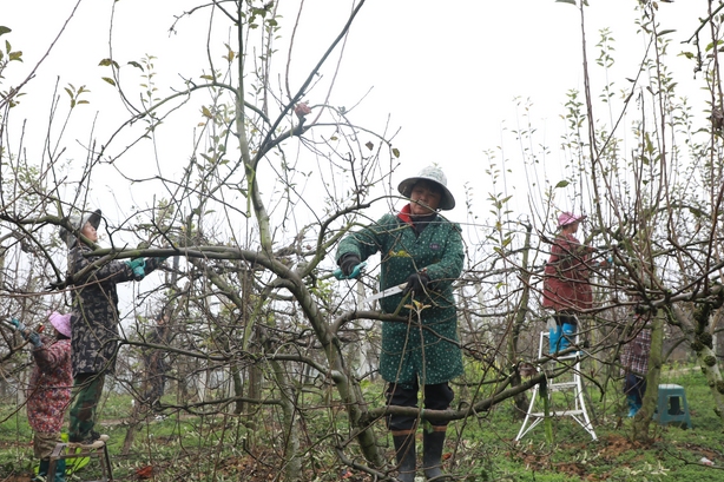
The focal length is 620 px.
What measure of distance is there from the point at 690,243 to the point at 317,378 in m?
1.60

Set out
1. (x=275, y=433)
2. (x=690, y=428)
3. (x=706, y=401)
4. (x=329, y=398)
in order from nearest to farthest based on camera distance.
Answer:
(x=329, y=398), (x=275, y=433), (x=690, y=428), (x=706, y=401)

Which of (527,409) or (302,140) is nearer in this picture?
(302,140)

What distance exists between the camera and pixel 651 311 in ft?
6.18

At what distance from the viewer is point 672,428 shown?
5787 mm

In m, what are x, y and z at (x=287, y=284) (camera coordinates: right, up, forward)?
(-0.26, -0.15, 2.16)

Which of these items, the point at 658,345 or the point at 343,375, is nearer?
the point at 343,375

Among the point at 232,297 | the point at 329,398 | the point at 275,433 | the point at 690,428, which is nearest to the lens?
the point at 329,398

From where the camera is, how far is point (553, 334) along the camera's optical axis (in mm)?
5666

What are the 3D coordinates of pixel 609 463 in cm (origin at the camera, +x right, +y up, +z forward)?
(191, -172, 483)

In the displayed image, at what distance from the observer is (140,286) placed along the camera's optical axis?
4.16 m

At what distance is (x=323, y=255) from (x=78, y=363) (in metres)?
3.19

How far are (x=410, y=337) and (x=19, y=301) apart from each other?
303 centimetres

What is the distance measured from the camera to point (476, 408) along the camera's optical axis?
198cm

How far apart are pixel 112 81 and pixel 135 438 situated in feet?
17.7

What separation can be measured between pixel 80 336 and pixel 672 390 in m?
5.32

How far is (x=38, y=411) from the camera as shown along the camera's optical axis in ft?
15.9

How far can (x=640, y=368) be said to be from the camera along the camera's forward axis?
20.5 feet

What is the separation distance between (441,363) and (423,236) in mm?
664

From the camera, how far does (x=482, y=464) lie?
4643 millimetres

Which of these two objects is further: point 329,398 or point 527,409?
point 527,409

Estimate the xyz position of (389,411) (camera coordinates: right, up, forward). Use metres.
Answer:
(0.09, -0.57, 2.08)

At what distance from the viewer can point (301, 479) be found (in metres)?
4.08
